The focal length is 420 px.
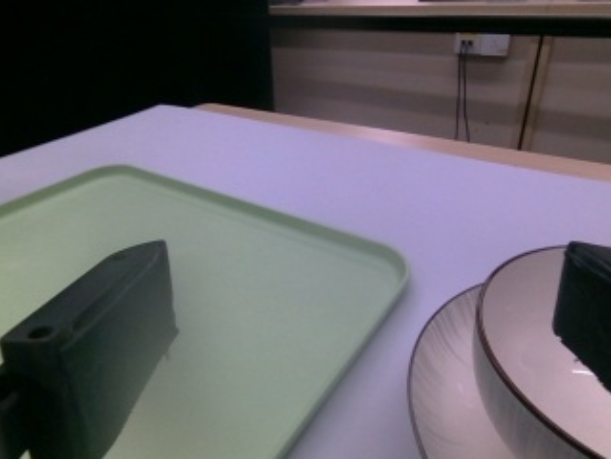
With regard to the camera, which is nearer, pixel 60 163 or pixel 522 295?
pixel 522 295

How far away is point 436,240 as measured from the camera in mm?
327

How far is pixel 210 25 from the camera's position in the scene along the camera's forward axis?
46.13 inches

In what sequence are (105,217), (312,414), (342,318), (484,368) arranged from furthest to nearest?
(105,217)
(342,318)
(312,414)
(484,368)

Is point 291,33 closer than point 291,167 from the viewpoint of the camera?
No

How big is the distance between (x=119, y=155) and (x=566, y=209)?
506mm

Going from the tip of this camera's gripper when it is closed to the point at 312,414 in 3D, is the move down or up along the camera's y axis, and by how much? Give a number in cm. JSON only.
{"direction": "down", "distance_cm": 8.2}

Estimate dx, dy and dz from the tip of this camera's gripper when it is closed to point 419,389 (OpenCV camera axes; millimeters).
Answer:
(37, 65, 72)

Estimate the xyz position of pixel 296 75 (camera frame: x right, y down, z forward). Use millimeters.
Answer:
(-36, -691, 1868)

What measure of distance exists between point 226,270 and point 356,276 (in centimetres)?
9.6

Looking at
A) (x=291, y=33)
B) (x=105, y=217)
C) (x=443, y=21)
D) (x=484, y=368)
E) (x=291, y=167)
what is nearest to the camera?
(x=484, y=368)

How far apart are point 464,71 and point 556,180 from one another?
1200 millimetres

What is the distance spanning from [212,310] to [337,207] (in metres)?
0.16

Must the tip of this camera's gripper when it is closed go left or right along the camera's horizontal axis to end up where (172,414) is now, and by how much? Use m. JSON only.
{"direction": "left", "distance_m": 0.081}

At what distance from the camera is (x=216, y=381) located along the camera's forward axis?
226mm

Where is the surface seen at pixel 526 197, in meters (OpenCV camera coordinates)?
(0.205, -0.029, 0.375)

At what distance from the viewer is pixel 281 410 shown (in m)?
0.21

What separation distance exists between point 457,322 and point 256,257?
0.515ft

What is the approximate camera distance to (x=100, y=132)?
0.63 m

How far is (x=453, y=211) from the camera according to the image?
364mm

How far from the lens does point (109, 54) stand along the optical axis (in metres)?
0.96

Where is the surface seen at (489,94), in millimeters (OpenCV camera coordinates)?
(652, -476, 1429)

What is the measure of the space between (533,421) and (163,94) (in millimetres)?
1129

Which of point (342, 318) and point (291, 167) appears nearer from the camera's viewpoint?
point (342, 318)

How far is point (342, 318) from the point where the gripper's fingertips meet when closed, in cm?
15.4

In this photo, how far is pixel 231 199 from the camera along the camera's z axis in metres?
0.38

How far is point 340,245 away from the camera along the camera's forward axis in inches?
12.70
